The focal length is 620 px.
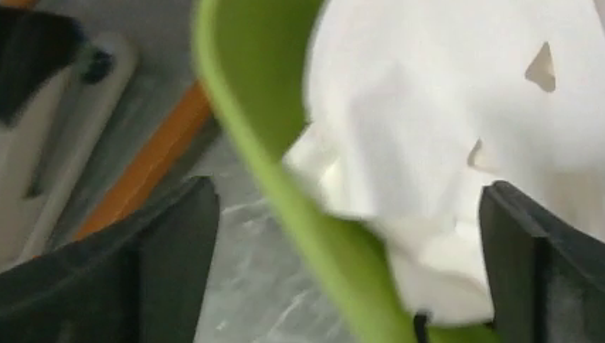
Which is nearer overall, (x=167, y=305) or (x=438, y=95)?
(x=167, y=305)

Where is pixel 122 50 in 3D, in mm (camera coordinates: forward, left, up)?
(376, 107, 73)

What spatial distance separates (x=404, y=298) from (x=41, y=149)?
9.06 inches

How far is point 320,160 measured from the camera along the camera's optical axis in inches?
10.04

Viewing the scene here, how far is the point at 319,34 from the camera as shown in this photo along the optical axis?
0.25m

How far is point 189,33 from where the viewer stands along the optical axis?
1.256 ft

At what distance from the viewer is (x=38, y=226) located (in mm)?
374

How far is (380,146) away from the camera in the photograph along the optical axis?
240mm

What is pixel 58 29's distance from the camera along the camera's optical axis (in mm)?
339

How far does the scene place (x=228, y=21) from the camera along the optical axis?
288mm

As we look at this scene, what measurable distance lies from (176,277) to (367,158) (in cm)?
13.0

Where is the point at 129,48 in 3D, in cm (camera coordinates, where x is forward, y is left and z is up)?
(37.8, 10.3, 7.4)

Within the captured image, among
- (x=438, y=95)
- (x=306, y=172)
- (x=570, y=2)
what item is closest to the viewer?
(x=570, y=2)

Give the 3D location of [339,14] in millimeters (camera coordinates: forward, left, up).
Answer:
(241, -15, 63)

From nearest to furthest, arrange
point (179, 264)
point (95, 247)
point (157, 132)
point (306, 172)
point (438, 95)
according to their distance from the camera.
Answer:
point (95, 247) → point (179, 264) → point (438, 95) → point (306, 172) → point (157, 132)

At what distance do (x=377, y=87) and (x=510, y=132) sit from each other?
5.4cm

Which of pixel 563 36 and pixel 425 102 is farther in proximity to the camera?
pixel 425 102

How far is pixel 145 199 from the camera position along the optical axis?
0.36 meters

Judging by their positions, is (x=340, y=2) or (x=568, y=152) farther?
(x=340, y=2)

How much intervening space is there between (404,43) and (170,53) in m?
0.19

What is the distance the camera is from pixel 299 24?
32.6 cm

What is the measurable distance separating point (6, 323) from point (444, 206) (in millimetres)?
197

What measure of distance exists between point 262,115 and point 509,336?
183 mm
